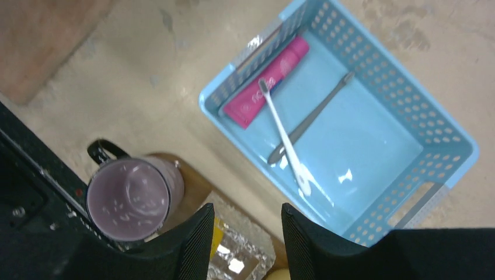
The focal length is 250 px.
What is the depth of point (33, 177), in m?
0.368
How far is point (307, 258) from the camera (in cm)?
8.1
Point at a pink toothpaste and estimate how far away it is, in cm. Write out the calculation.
Pixel: (243, 108)
Edges: (233, 120), (301, 38)
Apparent size = sqrt((301 - 233)**2 + (120 - 38)**2) = 107 px
Actual size ~ 15.1 cm
Depth = focal length * actual size / apparent size = 250 * 15.1 / 107 = 35.3 cm
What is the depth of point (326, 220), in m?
0.381
